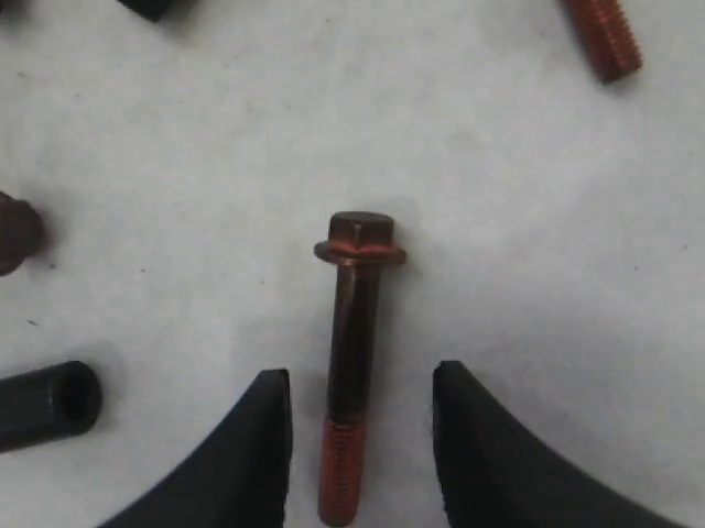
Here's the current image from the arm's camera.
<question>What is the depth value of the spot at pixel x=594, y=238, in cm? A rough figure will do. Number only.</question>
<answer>12</answer>
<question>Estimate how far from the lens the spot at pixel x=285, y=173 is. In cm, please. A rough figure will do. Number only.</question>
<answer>13</answer>
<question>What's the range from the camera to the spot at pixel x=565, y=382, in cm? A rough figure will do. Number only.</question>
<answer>13</answer>
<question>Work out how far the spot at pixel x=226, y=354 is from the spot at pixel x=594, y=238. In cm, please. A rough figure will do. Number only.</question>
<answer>9</answer>
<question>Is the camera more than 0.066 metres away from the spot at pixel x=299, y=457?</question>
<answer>yes</answer>
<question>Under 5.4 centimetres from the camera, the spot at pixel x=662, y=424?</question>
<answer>no</answer>
